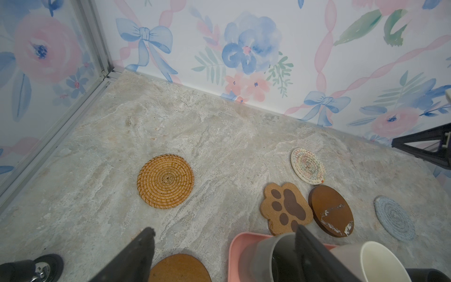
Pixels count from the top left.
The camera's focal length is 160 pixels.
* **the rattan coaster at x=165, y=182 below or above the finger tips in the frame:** above
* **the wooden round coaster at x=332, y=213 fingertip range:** 14.7 inches
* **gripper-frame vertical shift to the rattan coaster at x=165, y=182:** down 4.5 inches
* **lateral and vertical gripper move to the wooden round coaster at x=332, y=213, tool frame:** right 9.8 inches, down 8.1 inches
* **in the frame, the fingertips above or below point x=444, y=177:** below
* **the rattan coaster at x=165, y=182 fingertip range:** 9.5 inches
